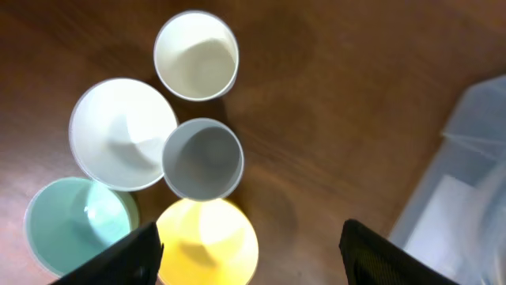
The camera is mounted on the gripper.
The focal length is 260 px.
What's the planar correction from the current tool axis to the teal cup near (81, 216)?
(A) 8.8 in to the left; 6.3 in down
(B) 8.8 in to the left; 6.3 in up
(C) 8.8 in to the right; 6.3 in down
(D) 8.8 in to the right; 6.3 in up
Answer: (A)
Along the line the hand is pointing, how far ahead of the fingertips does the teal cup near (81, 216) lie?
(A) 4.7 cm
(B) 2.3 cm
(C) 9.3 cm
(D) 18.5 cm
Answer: (D)
